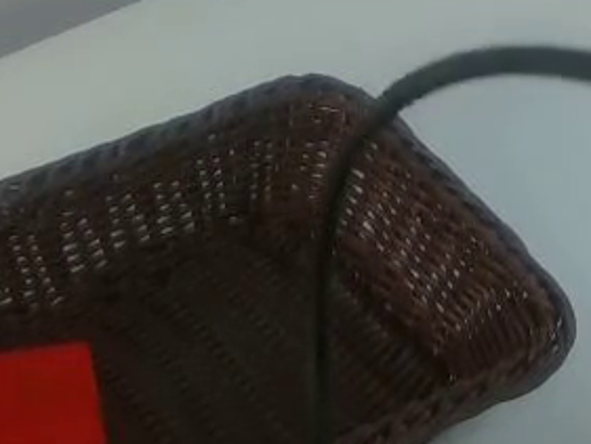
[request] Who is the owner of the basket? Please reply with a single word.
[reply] Unknown
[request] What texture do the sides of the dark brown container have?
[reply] A woven, wicker-like texture
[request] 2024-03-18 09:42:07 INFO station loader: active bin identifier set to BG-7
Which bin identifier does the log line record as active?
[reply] Bin identifier BG-7
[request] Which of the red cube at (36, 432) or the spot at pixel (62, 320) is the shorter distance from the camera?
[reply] red cube at (36, 432)
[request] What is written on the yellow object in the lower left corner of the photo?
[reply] The object in the lower left corner is red rather than yellow, and no writing is visible on it.
